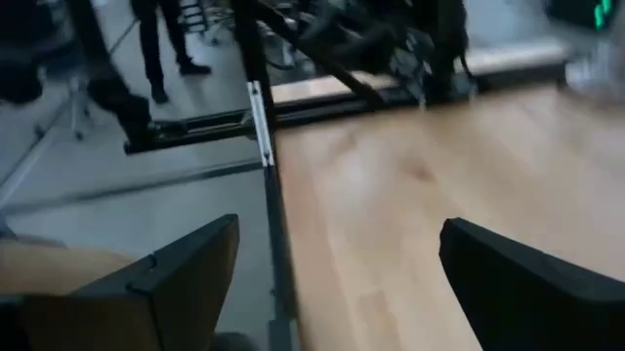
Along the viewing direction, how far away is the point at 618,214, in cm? 41.0 centimetres
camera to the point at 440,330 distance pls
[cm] 32.8 centimetres
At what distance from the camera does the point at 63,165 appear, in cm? 210.5 centimetres
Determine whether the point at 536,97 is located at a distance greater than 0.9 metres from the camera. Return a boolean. false
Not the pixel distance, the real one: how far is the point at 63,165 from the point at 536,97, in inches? 101.2 inches
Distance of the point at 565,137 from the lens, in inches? 20.9 inches
